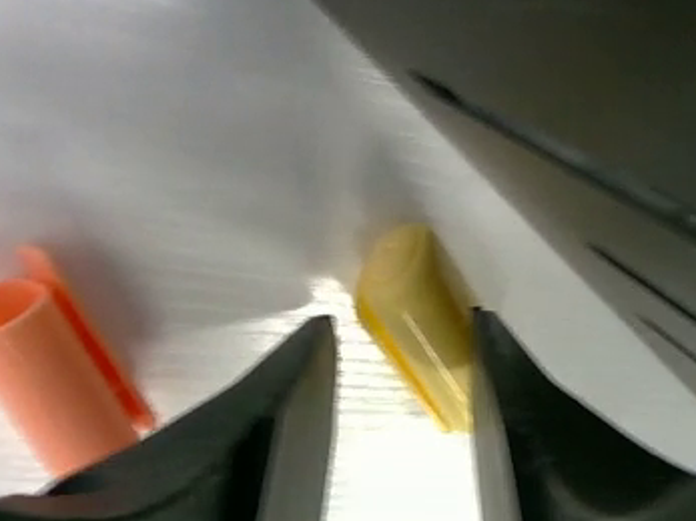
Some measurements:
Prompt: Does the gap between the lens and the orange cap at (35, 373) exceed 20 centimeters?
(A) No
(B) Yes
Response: A

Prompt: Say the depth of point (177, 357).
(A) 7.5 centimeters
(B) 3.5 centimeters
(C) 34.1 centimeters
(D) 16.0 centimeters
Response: D

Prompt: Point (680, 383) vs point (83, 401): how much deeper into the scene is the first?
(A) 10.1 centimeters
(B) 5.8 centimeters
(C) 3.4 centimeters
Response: B

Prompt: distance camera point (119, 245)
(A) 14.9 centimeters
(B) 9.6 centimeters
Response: A

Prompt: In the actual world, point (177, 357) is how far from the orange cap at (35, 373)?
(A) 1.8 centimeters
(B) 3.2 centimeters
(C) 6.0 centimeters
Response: B

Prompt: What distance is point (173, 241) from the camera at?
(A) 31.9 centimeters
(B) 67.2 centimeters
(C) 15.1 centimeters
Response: C

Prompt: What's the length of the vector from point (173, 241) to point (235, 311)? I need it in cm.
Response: 1.9 centimeters

